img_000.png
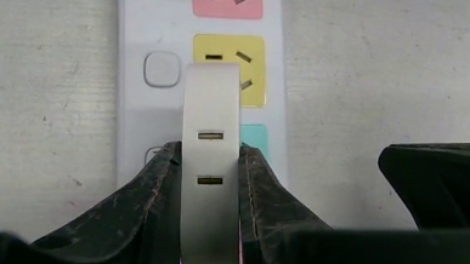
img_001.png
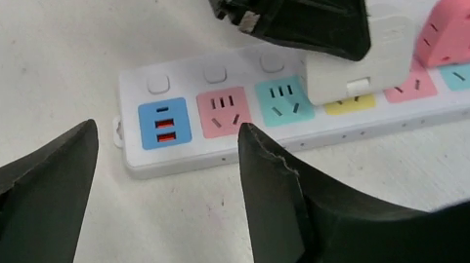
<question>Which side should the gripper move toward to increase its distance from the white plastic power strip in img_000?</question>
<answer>right</answer>
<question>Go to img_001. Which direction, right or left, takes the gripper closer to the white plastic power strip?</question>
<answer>right</answer>
